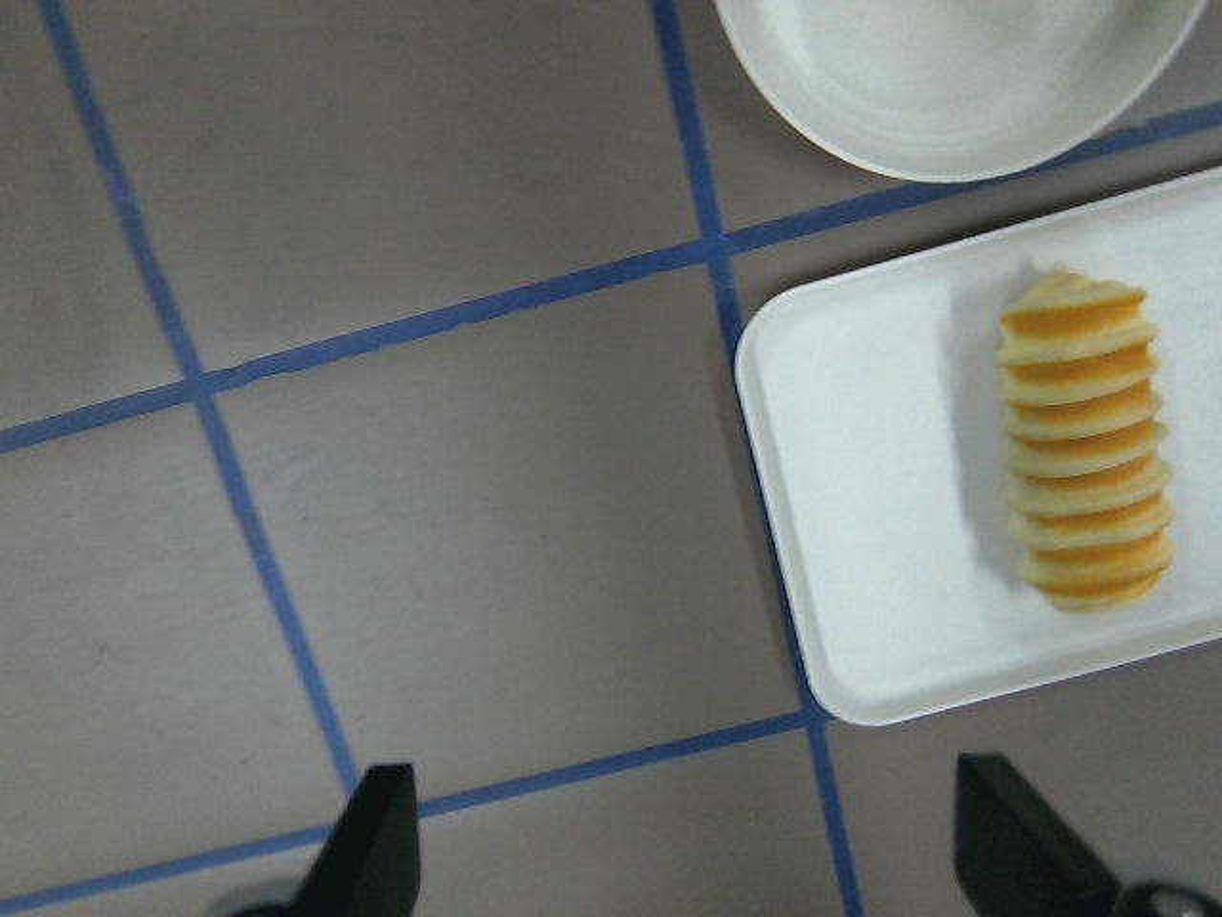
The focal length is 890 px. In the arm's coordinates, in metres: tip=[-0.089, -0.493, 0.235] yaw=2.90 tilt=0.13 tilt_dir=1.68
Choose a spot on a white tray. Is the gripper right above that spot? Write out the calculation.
White tray: at (881, 497)
Going straight down, the gripper lands at: (616, 458)
Gap right in the picture ≈ 0.122 m
Gap up in the picture ≈ -0.022 m
Picture right, in the arm's axes = (cos(yaw), sin(yaw)) = (cos(2.90), sin(2.90)) = (-0.971, 0.239)
Picture up, in the arm's axes = (-sin(yaw), cos(yaw)) = (-0.239, -0.971)
Move = gap right · picture right + gap up · picture up = 0.122 · (-0.971, 0.239) + (-0.022) · (-0.239, -0.971) = (-0.113, 0.051) m
Goal = tip + move = (-0.089, -0.493) + (-0.113, 0.051) = (-0.202, -0.442) m
Distance to move = √((-0.113)² + 0.051²) = 0.124 m
Lined up (within 0.02 m)? 0.124 ≥ 0.02, so no
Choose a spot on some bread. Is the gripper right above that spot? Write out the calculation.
Bread: at (1081, 440)
Going straight down, the gripper lands at: (616, 458)
Gap right in the picture ≈ 0.187 m
Gap up in the picture ≈ 0.014 m
Picture right, in the arm's axes = (cos(yaw), sin(yaw)) = (cos(2.90), sin(2.90)) = (-0.971, 0.239)
Picture up, in the arm's axes = (-sin(yaw), cos(yaw)) = (-0.239, -0.971)
Move = gap right · picture right + gap up · picture up = 0.187 · (-0.971, 0.239) + 0.014 · (-0.239, -0.971) = (-0.185, 0.031) m
Goal = tip + move = (-0.089, -0.493) + (-0.185, 0.031) = (-0.274, -0.462) m
Distance to move = √((-0.185)² + 0.031²) = 0.188 m
Lined up (within 0.02 m)? 0.188 ≥ 0.02, so no
